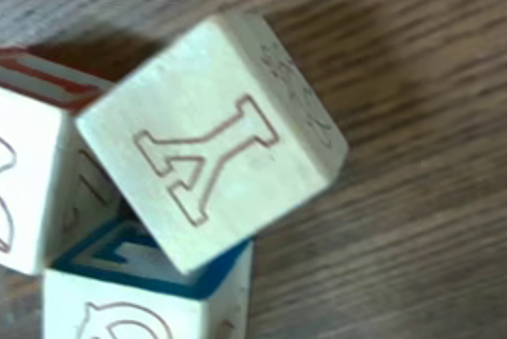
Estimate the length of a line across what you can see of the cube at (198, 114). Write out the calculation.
True span: about 3.0 cm
Edge pixels: (157, 54), (271, 221)
Apparent span = sqrt((271 - 157)^2 + (221 - 54)^2) = 202 px
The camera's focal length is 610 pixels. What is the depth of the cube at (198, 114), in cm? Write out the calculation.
Distance = focal length * true span / apparent span = 610 * 3.0 / 202 = 9.1 cm
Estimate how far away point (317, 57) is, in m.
0.115
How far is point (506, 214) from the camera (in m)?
0.115
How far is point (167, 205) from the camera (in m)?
0.094
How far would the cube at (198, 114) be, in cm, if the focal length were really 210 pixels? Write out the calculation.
Distance = focal length * true span / apparent span = 210 * 3.0 / 202 = 3.1 cm
